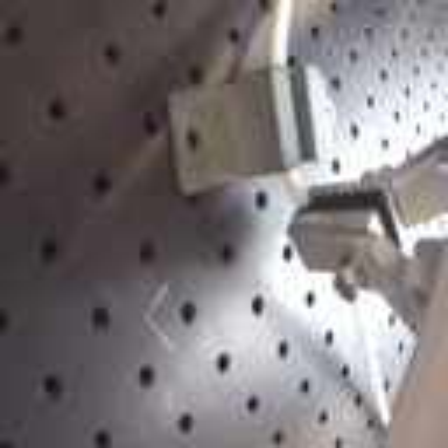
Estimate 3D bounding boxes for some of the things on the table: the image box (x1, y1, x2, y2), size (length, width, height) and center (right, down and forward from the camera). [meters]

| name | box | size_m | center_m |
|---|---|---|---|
| gray metal bracket | [168, 66, 329, 196] | [0.058, 0.029, 0.029] | [0.012, -0.028, 0.139] |

